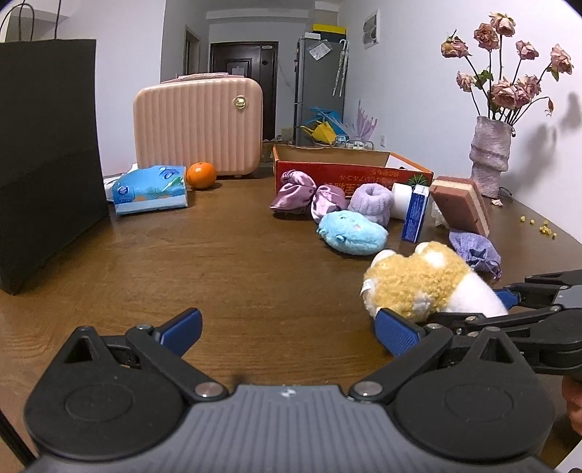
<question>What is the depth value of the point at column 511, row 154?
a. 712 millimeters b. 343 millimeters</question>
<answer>a. 712 millimeters</answer>
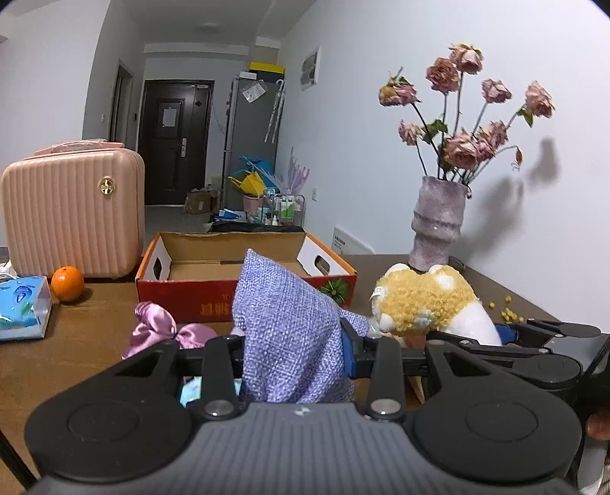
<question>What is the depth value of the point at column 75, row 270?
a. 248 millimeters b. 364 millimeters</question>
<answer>b. 364 millimeters</answer>
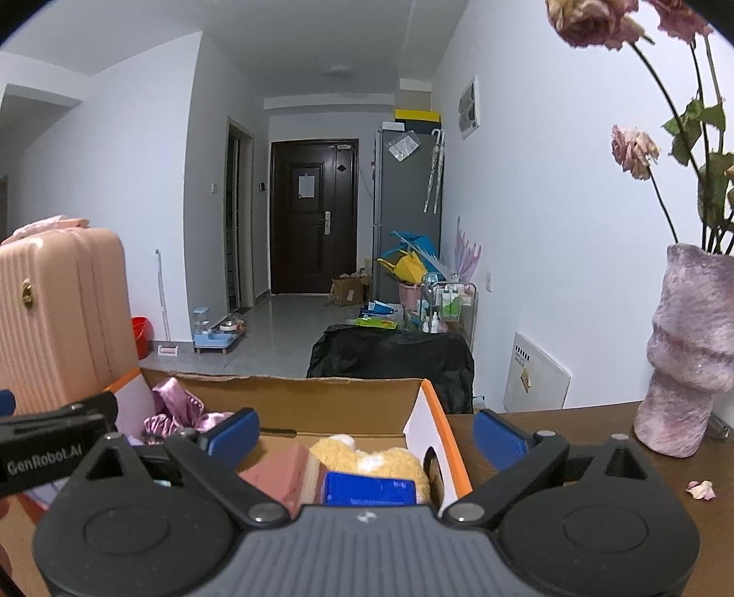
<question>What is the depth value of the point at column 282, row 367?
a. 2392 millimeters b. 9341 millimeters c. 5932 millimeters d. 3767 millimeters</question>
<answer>a. 2392 millimeters</answer>
